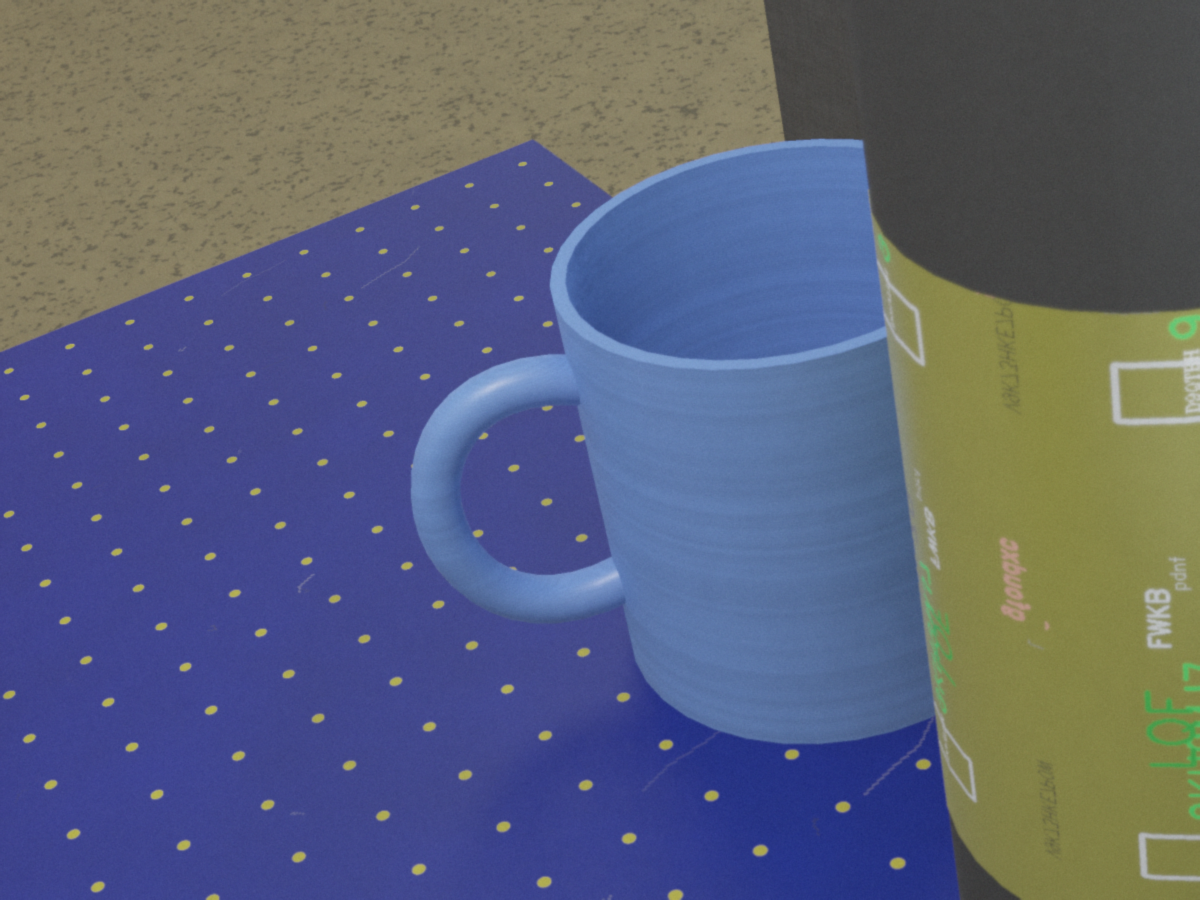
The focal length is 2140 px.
The picture puts pixel (1096, 597) at a depth of 0.281 metres.
From where the picture was taken, the mug near (722, 453) is about 0.386 metres away.
Of pixel (343, 195) and pixel (538, 344), the more remote from the camera is pixel (343, 195).
From the viewpoint of this photo, pixel (625, 304) is 0.443 metres away.
Along the camera's viewing axis, pixel (168, 385) is 0.588 metres out.
The depth of pixel (1139, 377) is 0.259 metres.
Measured from the camera, pixel (1152, 438) is 0.264 metres away.
